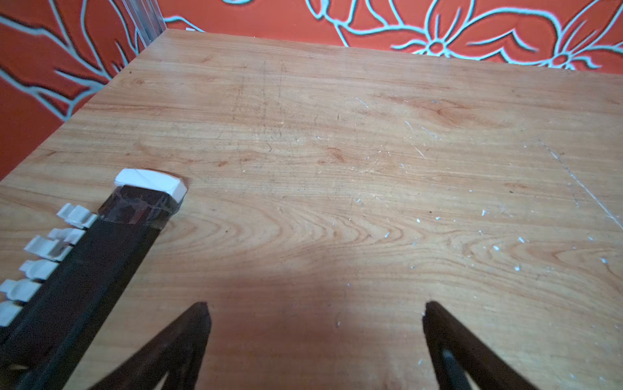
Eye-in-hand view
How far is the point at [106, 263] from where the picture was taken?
~14.0 centimetres.
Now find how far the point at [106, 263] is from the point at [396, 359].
~19.1 centimetres.
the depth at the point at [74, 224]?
~15.8 centimetres.
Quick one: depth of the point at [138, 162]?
~20.8 centimetres.
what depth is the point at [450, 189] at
~21.0 centimetres.
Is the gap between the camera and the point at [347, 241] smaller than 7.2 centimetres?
No.
